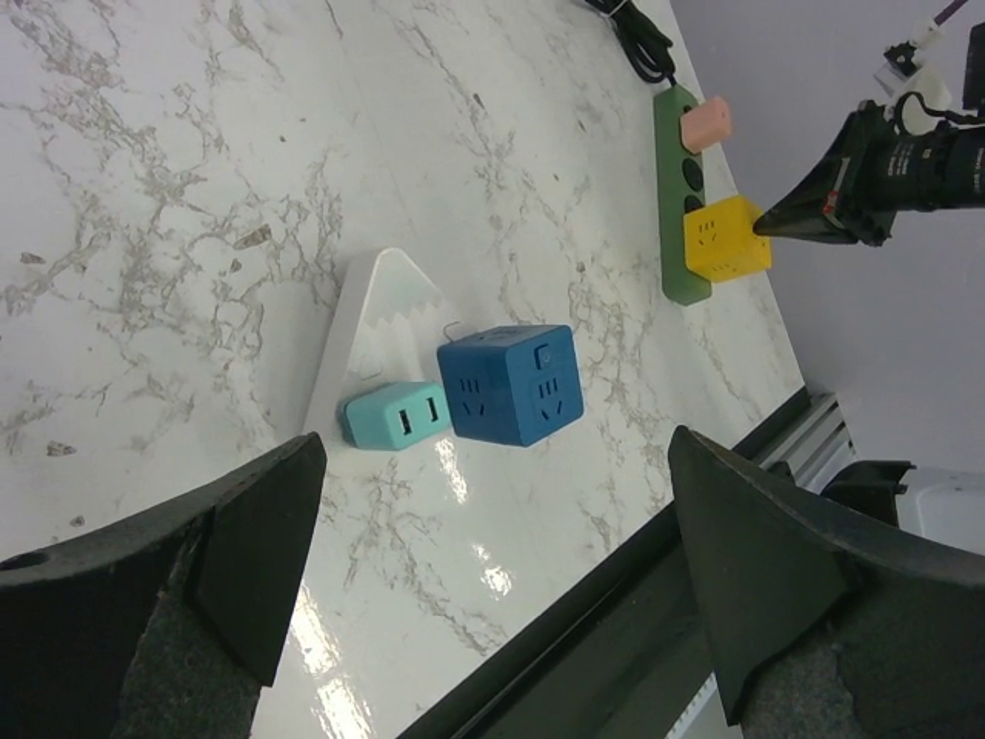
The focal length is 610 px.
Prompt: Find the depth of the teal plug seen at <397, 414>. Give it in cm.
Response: 29.5 centimetres

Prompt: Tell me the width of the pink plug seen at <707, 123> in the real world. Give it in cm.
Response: 5.1 centimetres

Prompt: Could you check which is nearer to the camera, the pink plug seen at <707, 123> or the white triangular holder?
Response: the white triangular holder

